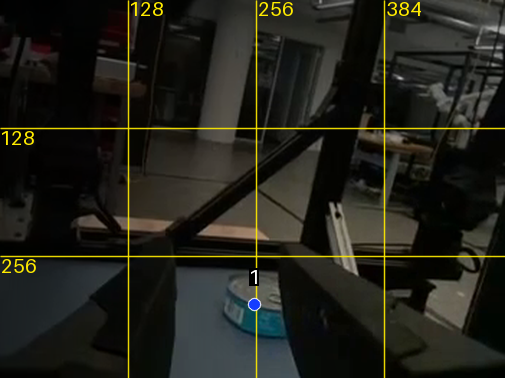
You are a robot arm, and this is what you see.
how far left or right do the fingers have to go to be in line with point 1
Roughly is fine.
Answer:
52 mm to the right
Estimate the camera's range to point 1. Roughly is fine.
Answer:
about 473 mm
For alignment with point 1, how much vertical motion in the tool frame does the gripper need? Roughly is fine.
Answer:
220 mm down
